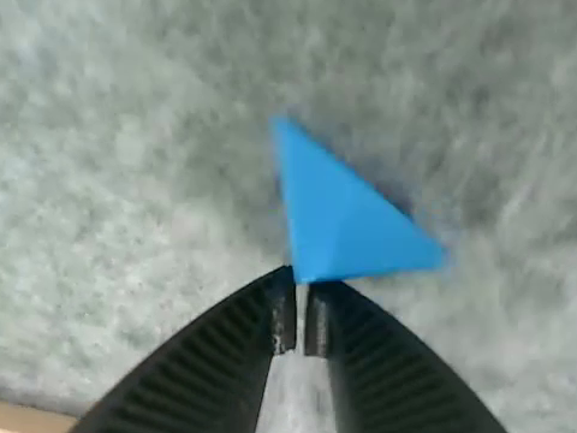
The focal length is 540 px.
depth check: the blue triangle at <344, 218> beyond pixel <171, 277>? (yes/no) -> no
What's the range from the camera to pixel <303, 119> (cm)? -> 11
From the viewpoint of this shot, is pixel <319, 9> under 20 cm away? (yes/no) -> yes
